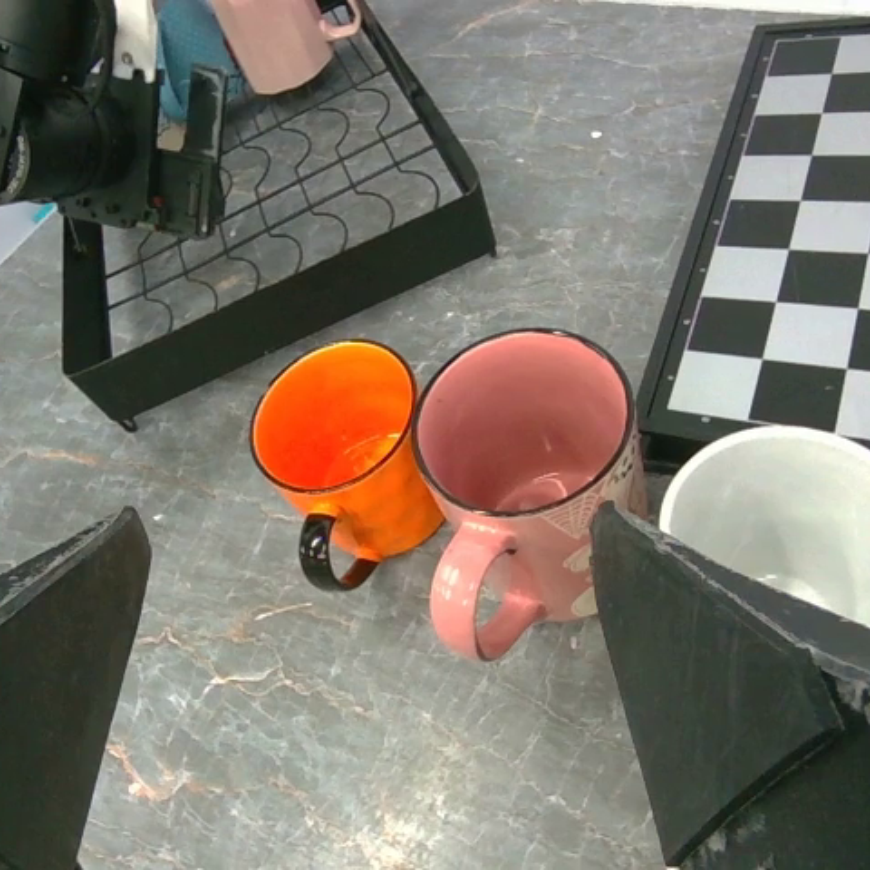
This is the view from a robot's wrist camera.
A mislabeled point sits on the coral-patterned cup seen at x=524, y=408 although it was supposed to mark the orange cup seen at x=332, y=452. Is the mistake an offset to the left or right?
Right
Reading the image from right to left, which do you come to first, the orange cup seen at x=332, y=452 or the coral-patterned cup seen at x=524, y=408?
The coral-patterned cup
